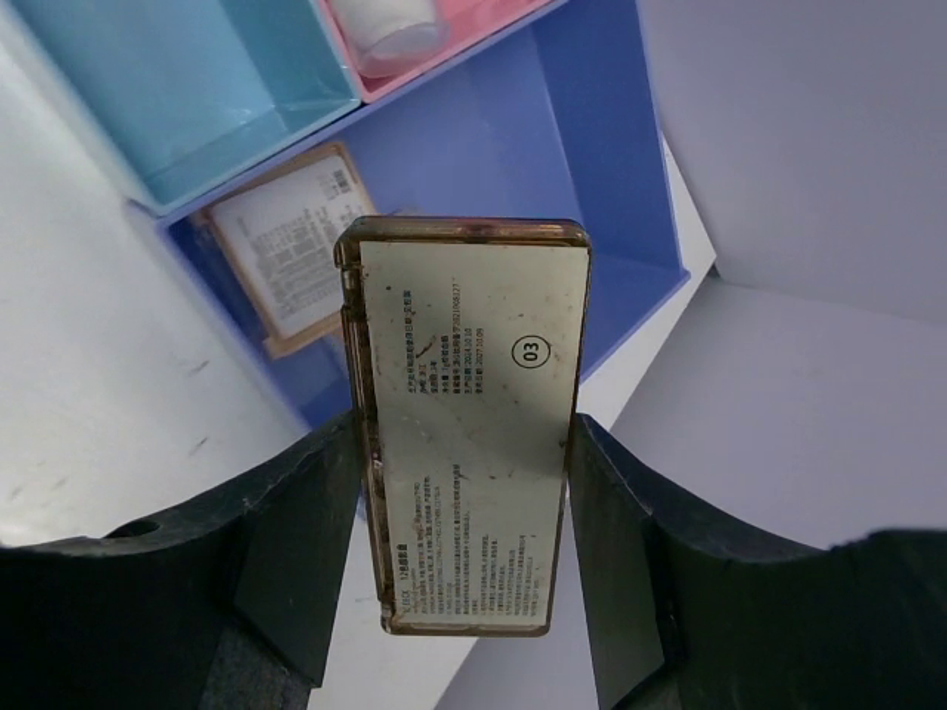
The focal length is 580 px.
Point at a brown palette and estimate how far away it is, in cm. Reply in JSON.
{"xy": [471, 296], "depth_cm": 11.9}
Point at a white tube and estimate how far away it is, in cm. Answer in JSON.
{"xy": [388, 22], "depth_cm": 17.4}
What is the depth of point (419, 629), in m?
0.175
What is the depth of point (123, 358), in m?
0.230
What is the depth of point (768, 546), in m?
0.066
